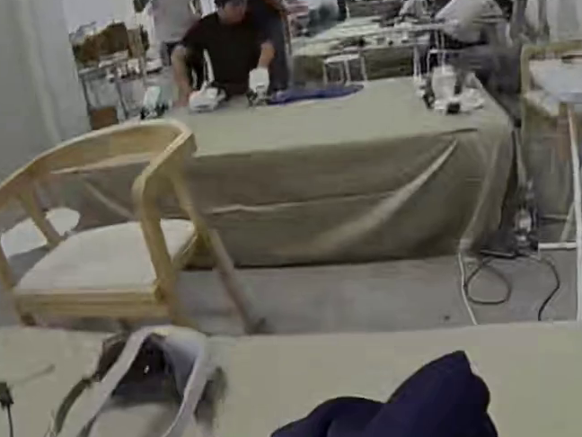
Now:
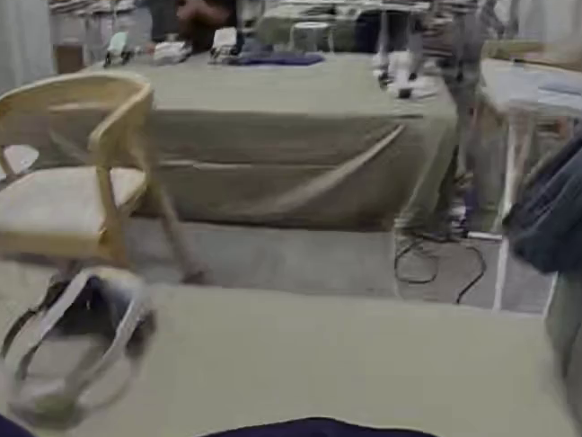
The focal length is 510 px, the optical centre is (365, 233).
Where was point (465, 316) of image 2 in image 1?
[556, 331]
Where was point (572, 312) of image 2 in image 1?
out of view
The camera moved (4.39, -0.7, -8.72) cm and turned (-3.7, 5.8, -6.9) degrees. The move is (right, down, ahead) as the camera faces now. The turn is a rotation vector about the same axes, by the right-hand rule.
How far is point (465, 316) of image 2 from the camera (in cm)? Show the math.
Same point in image 1: (556, 331)
Lens distortion: too large to triangulate
Estimated depth ≈ 85.9 cm
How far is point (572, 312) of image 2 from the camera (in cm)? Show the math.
Same point in image 1: out of view, so can't triangulate
Estimated depth ≈ 67.2 cm
